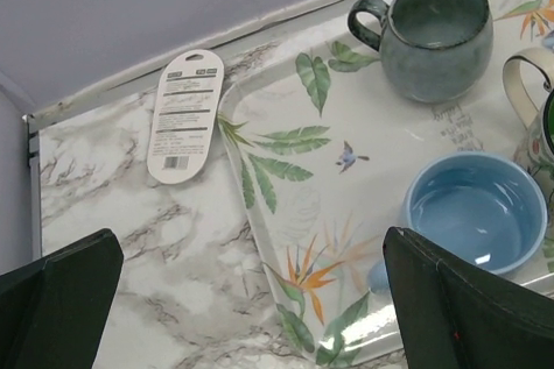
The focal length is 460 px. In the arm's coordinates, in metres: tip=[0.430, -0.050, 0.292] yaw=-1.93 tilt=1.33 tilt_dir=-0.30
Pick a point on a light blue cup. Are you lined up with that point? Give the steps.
Light blue cup: pixel (472, 201)
Where the gripper would land if it went straight down: (340, 336)
Gap right in the picture ≈ 0.122 m
Gap up in the picture ≈ 0.104 m
Picture right, in the arm's axes = (cos(yaw), sin(yaw)) = (cos(-1.93), sin(-1.93)) = (-0.352, -0.936)
Picture up, in the arm's axes = (-sin(yaw), cos(yaw)) = (0.936, -0.352)
Move = gap right × picture right + gap up × picture up = 0.122 × (-0.352, -0.936) + 0.104 × (0.936, -0.352) = (0.054, -0.151) m
Goal = tip + move = (0.430, -0.050) + (0.054, -0.151) = (0.484, -0.201) m
Length of the move = √(0.054² + (-0.151)²) = 0.160 m
Lined up (within 0.02 m)? 0.160 ≥ 0.02, so no
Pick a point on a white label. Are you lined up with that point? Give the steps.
White label: pixel (190, 83)
Where the gripper would land if it went straight down: (340, 336)
Gap right in the picture ≈ -0.145 m
Gap up in the picture ≈ 0.273 m
Picture right, in the arm's axes = (cos(yaw), sin(yaw)) = (cos(-1.93), sin(-1.93)) = (-0.352, -0.936)
Picture up, in the arm's axes = (-sin(yaw), cos(yaw)) = (0.936, -0.352)
Move = gap right × picture right + gap up × picture up = -0.145 × (-0.352, -0.936) + 0.273 × (0.936, -0.352) = (0.307, 0.040) m
Goal = tip + move = (0.430, -0.050) + (0.307, 0.040) = (0.737, -0.010) m
Length of the move = √(0.307² + 0.040²) = 0.310 m
Lined up (within 0.02 m)? 0.310 ≥ 0.02, so no
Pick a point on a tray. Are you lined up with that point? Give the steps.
Tray: pixel (328, 147)
Where the gripper would land if it went straight down: (340, 336)
Gap right in the picture ≈ 0.001 m
Gap up in the picture ≈ 0.179 m
Picture right, in the arm's axes = (cos(yaw), sin(yaw)) = (cos(-1.93), sin(-1.93)) = (-0.352, -0.936)
Picture up, in the arm's axes = (-sin(yaw), cos(yaw)) = (0.936, -0.352)
Move = gap right × picture right + gap up × picture up = 0.001 × (-0.352, -0.936) + 0.179 × (0.936, -0.352) = (0.167, -0.064) m
Goal = tip + move = (0.430, -0.050) + (0.167, -0.064) = (0.597, -0.114) m
Length of the move = √(0.167² + (-0.064)²) = 0.179 m
Lined up (within 0.02 m)? 0.179 ≥ 0.02, so no
